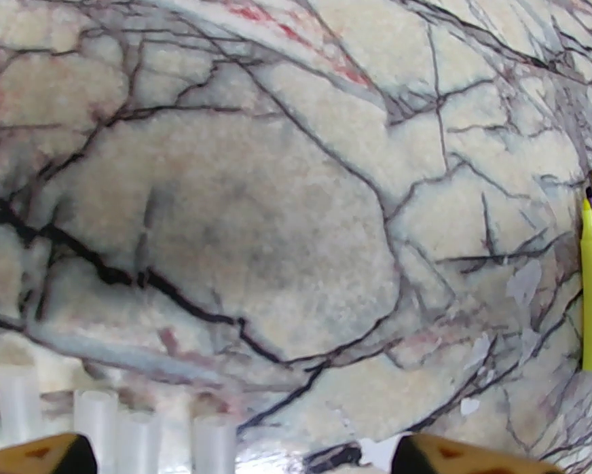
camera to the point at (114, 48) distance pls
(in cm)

roughly 14.4 cm

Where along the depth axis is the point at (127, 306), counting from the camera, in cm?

roughly 14.6 cm

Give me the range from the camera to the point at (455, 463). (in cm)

roughly 7.4 cm

